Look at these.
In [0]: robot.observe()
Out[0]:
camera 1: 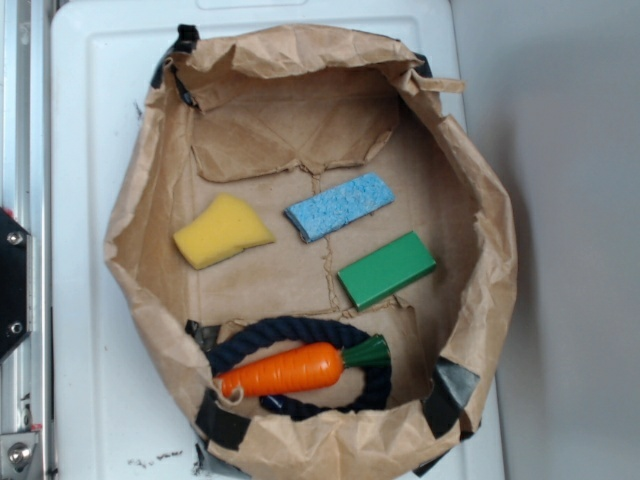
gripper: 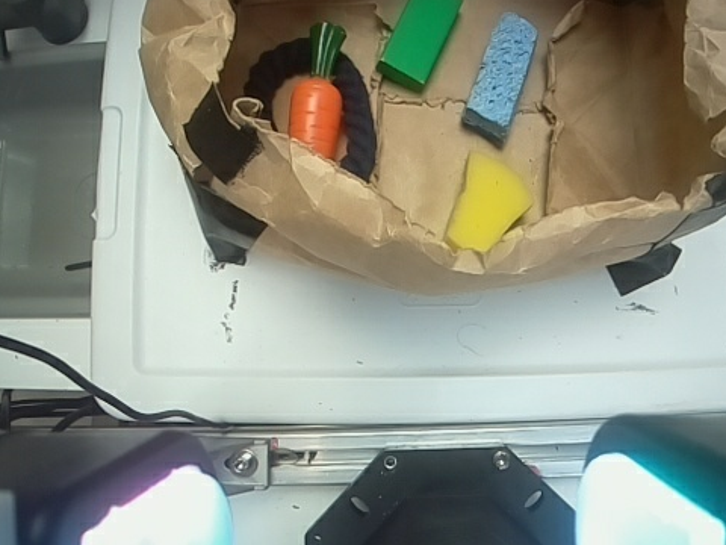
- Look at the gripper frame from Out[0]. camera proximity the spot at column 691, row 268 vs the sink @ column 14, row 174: the spot at column 691, row 268
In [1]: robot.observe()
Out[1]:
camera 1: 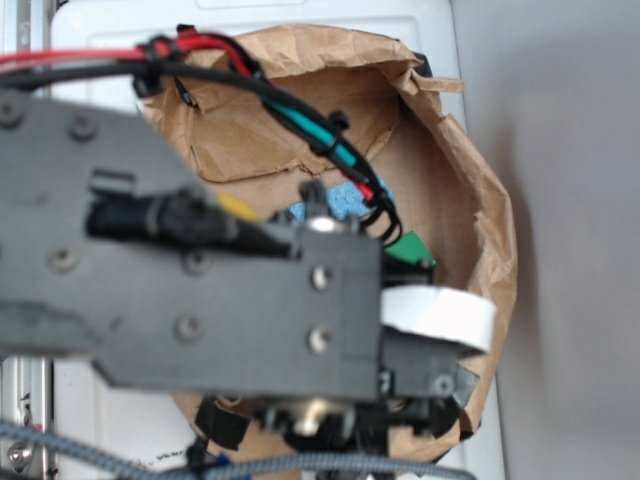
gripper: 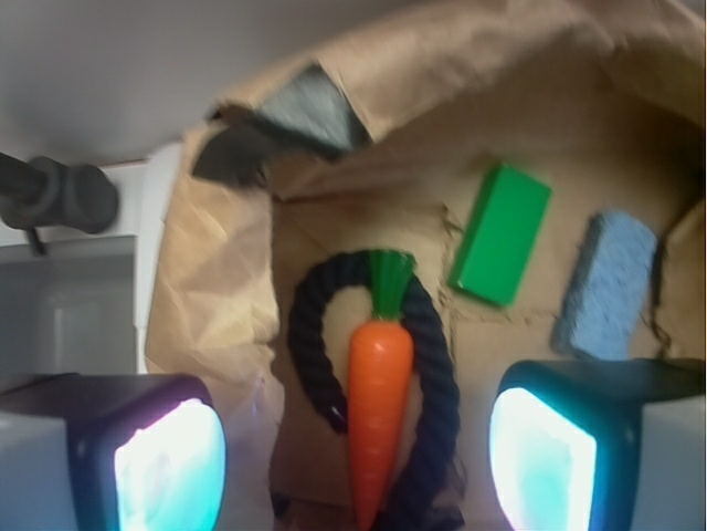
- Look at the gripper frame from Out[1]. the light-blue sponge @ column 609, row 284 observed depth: 0.153 m
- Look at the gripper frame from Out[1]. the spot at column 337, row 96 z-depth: 0.083 m
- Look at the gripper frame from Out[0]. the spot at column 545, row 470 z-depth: 0.269 m
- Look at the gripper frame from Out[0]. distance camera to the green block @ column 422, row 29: 0.286 m
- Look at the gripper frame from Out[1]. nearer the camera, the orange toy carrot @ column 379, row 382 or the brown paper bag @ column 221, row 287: the brown paper bag
